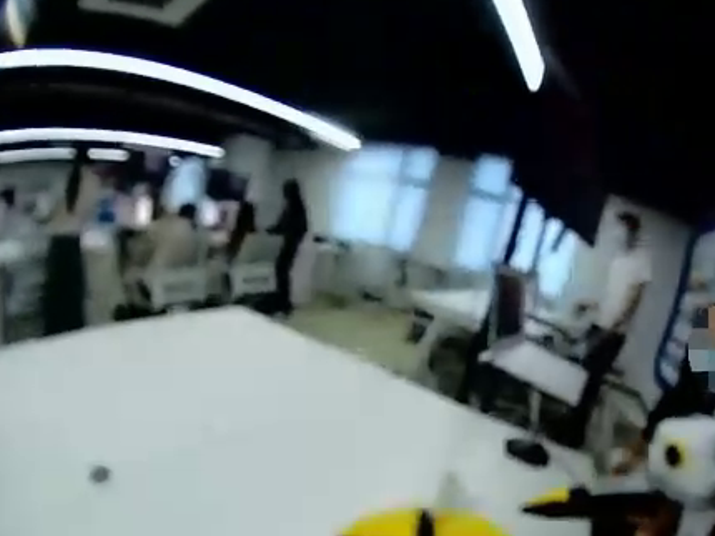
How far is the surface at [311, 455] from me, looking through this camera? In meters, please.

About 0.478 meters.

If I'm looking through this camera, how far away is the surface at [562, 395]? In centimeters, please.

About 63.8 centimeters.

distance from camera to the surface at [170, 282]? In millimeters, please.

About 2255 millimeters.

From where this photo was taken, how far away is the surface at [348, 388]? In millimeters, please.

About 736 millimeters.

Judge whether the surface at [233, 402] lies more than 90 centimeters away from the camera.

No.

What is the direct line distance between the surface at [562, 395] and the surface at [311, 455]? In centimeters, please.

About 55.8 centimeters.

